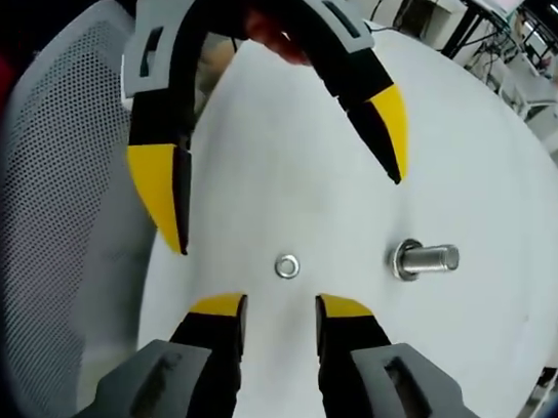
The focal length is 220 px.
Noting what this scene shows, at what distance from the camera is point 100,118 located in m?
0.12

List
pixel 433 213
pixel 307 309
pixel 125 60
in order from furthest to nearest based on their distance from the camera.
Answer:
pixel 433 213, pixel 307 309, pixel 125 60

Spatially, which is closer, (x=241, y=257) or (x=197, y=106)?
(x=241, y=257)

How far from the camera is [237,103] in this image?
0.659 ft

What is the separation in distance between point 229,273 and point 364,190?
0.445ft

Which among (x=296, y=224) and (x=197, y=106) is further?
(x=197, y=106)

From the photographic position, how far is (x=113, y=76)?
0.386ft

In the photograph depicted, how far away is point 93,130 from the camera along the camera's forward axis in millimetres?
120

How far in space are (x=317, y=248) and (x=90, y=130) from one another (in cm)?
21.1

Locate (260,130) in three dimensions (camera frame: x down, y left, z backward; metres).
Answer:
(-0.073, 0.017, -0.194)

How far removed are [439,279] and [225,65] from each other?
1.120 feet

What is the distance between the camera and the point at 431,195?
0.612 ft

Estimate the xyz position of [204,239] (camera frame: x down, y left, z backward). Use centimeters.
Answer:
(2.5, 6.1, -17.0)

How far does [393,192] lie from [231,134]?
162 millimetres

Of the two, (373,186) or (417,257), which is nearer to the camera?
(417,257)

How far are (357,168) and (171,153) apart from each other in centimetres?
16.2

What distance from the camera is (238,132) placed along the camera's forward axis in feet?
0.63

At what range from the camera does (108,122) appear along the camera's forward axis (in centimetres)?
13.1

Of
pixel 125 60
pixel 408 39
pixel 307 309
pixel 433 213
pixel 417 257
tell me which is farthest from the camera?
pixel 408 39

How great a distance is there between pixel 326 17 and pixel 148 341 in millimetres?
261

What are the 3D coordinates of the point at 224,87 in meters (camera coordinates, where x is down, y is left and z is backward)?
(-0.133, 0.059, -0.206)

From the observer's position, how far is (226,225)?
173 millimetres

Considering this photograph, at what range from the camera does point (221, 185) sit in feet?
0.59
